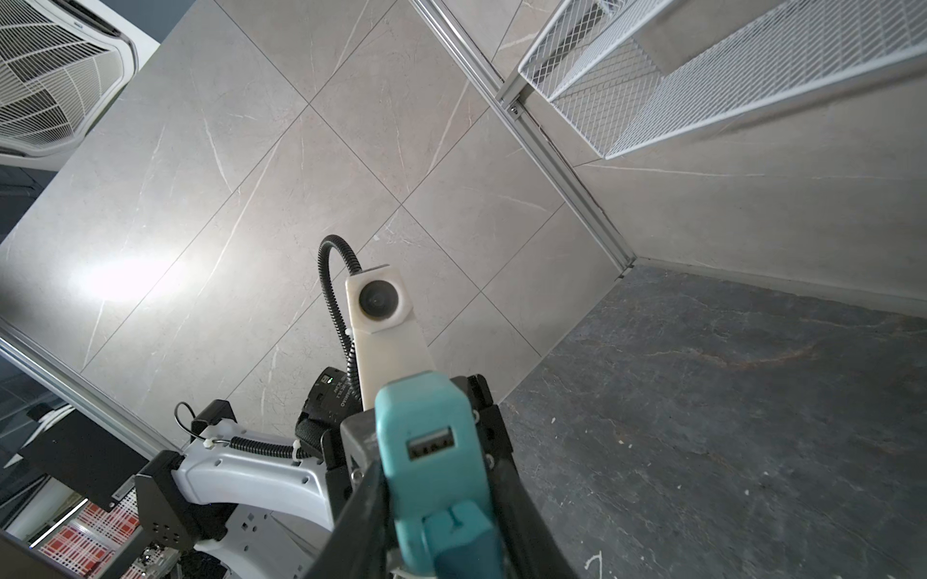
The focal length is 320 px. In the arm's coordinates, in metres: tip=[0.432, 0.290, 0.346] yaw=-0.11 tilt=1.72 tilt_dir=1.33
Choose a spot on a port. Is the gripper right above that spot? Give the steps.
Port: pixel (432, 443)
Going straight down, the gripper lands: below the image
Offset right in the image ≈ 0.009 m
Offset up in the image ≈ -0.007 m (as if seen from straight overhead; perspective puts the point's pixel above the landing spot)
Image right, in the arm's axes = (cos(yaw), sin(yaw)) = (cos(-0.11), sin(-0.11)) = (0.994, -0.110)
Image up, in the arm's axes = (-sin(yaw), cos(yaw)) = (0.110, 0.994)
Move = offset right × image right + offset up × image up = 0.009 × (0.994, -0.110) + (-0.007) × (0.110, 0.994) = (0.008, -0.008) m
Target = tip + move = (0.432, 0.290) + (0.008, -0.008) = (0.440, 0.282) m
Length of the move = √(0.008² + (-0.008)²) = 0.011 m
Lined up (within 0.02 m)? 0.011 < 0.02, so yes
